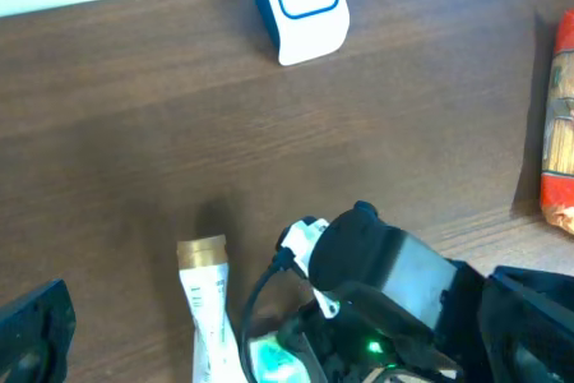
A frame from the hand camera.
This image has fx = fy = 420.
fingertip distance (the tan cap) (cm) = 31
